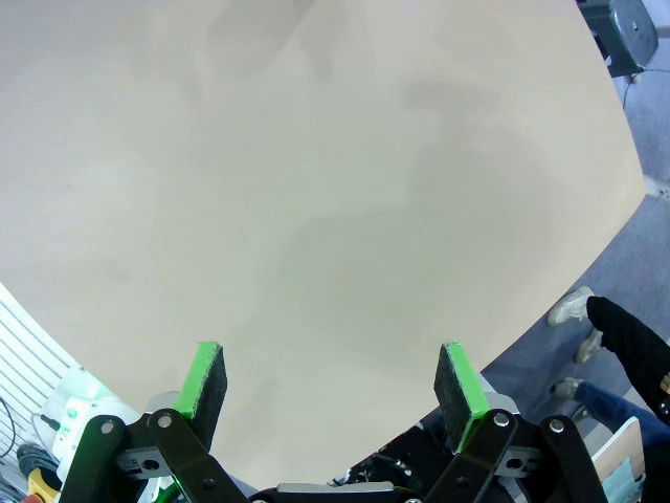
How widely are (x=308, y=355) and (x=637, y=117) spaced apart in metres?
1.830

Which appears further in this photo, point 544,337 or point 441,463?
point 544,337

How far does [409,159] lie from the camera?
11.13 inches

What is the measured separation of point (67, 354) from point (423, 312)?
17.87 inches

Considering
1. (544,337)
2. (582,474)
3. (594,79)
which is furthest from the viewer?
(544,337)

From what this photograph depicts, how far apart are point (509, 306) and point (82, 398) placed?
54.7 cm

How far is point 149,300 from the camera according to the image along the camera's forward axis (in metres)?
0.276

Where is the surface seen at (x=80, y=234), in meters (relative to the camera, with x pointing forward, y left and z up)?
(0.247, 0.199, 0.019)

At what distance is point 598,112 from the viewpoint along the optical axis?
0.305m

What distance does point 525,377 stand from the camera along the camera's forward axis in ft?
5.221

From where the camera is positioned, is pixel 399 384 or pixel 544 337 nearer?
pixel 399 384

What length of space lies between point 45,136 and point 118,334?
0.173m

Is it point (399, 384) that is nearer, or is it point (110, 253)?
point (110, 253)

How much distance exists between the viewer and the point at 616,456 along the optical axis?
2.647 ft

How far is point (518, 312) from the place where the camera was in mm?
355

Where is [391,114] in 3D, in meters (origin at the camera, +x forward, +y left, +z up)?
(0.269, -0.041, 0.109)

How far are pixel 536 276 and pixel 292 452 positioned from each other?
1.008ft

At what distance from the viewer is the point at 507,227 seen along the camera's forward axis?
0.320 metres

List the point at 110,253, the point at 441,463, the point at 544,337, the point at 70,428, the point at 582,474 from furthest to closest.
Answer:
the point at 544,337
the point at 441,463
the point at 70,428
the point at 110,253
the point at 582,474

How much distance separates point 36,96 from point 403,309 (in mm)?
355

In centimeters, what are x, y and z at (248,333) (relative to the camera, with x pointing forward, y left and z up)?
(30.2, 7.2, -6.1)

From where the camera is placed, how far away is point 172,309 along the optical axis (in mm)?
282

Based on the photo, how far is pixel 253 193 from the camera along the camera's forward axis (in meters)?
0.267
